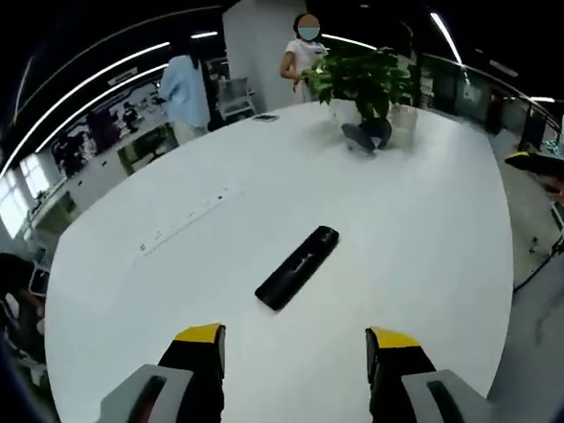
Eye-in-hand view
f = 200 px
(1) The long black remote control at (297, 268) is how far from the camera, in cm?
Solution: ~26.0 centimeters
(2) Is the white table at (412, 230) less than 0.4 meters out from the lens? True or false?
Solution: True
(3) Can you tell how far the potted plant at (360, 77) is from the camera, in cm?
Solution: ~46.5 centimeters
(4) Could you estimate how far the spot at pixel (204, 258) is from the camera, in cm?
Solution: ~30.5 centimeters
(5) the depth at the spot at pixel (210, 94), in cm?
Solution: ~155.8 centimeters
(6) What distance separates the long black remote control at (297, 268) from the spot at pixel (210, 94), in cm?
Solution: ~187.4 centimeters
